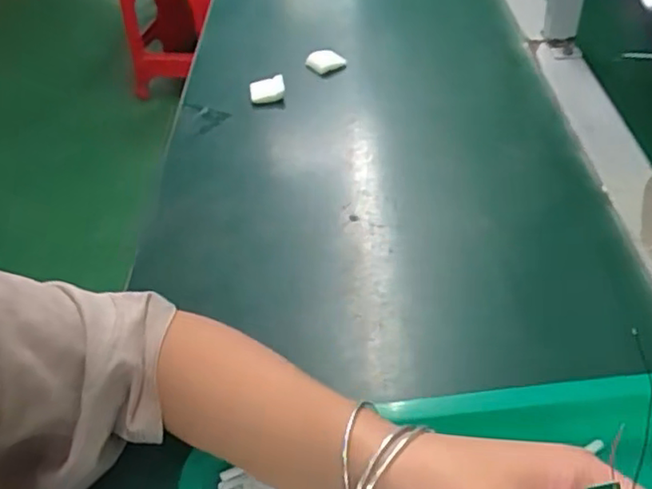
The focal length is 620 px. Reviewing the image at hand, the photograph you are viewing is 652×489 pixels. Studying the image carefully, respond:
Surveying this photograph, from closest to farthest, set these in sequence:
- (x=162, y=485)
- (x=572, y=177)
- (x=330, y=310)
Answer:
(x=162, y=485)
(x=330, y=310)
(x=572, y=177)

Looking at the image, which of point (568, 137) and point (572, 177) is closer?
point (572, 177)

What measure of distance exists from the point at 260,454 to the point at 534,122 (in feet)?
1.485

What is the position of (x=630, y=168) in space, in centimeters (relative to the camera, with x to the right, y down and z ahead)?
(26.7, -6.7, 54.2)

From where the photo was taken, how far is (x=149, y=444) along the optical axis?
358 mm

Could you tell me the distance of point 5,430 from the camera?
29.8 centimetres

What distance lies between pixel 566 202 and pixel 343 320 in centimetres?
22.0

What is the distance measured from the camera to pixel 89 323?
0.316 metres

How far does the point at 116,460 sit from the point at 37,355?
0.334ft

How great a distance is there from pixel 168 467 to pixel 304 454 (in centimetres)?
12.4

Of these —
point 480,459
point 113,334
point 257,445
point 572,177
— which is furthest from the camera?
point 572,177

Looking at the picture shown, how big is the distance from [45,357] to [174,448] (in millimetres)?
101

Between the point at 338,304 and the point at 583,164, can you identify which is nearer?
the point at 338,304

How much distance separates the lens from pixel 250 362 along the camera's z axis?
0.317 meters

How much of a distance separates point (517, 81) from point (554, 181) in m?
0.174

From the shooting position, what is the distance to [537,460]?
0.722 ft

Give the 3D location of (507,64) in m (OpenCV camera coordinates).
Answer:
(0.201, -0.199, 0.685)

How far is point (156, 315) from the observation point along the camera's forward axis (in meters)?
0.348

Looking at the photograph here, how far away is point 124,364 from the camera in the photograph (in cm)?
31.2

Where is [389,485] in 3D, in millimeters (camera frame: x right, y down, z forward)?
(23, 89, 226)

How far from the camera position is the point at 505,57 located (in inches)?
27.46

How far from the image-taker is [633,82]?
69.3cm

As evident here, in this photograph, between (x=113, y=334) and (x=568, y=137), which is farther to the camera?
(x=568, y=137)
